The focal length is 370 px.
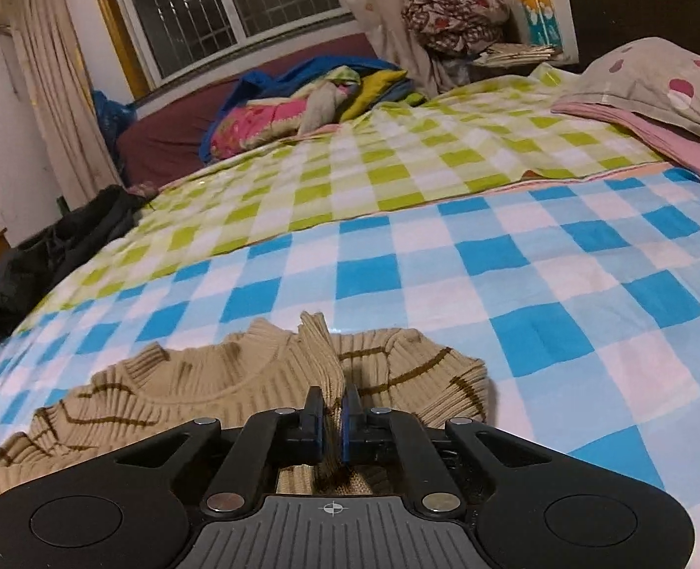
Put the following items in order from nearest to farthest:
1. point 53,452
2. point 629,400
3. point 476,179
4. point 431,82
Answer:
point 629,400, point 53,452, point 476,179, point 431,82

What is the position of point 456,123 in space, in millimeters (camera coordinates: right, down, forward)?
(201, -304, 626)

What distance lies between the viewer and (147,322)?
14.30 inches

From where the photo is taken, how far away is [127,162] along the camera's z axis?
1863 mm

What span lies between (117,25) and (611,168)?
2.61m

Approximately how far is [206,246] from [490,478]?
0.48 meters

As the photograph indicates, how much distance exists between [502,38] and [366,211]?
1.65 meters

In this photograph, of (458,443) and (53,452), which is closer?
(458,443)

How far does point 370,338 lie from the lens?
0.22 metres

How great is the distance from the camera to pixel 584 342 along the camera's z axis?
191 mm

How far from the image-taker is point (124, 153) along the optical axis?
1833 millimetres

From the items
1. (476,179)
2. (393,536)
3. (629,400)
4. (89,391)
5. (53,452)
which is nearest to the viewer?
(393,536)

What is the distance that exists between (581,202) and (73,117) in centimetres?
243.1

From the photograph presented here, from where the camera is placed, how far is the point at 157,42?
5.762 feet

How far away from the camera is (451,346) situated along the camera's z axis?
8.98 inches

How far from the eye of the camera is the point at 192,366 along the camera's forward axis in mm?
262

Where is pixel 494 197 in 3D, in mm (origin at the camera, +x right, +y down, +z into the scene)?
(163, -100, 387)

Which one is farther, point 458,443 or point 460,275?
point 460,275

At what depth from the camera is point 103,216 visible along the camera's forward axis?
0.75 metres

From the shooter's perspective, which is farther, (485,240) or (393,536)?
(485,240)

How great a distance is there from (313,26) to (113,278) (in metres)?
1.82

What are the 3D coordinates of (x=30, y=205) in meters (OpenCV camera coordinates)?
(-1.927, -0.520, 1.571)

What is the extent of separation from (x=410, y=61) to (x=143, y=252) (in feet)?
5.37
